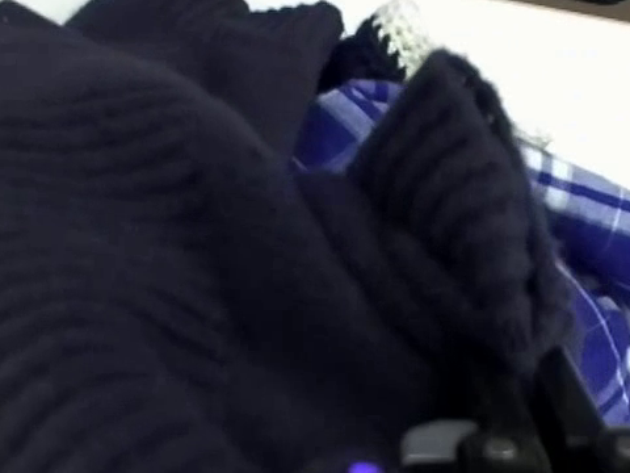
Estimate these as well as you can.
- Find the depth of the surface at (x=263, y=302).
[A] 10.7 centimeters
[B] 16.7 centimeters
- B
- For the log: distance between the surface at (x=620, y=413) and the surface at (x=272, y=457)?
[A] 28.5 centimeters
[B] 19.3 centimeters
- A
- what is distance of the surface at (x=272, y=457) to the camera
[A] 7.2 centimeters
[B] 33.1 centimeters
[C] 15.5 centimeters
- C
